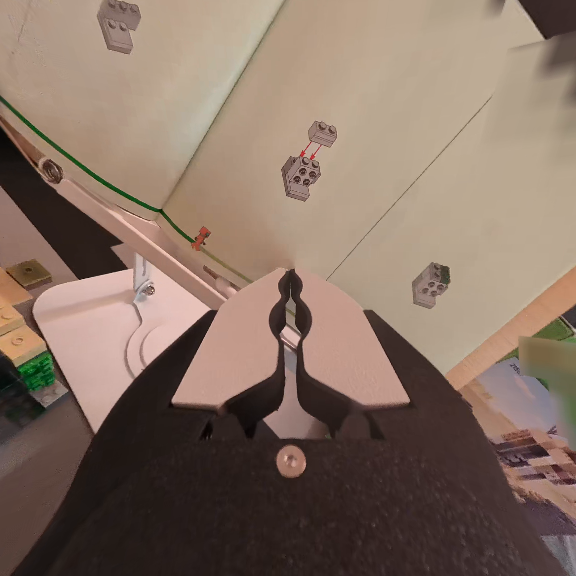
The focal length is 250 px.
The additional distance from the camera to the white book stand @ 91,317, beyond the partly built lego model @ 17,336, is 3.9 in.
The distance from the camera to the surface at 208,181 comes out to 5.0 in.
In camera coordinates, the booklet page @ 363,182 has a depth of 4.7 in.
The real-world distance between the partly built lego model @ 17,336 and the booklet page @ 363,182 is approximately 8.5 in.
Of the surface at 12,20 and the surface at 25,411, the one nearer the lens is the surface at 12,20.
From the viewpoint of this photo, the surface at 132,116 is 4.6 in away.
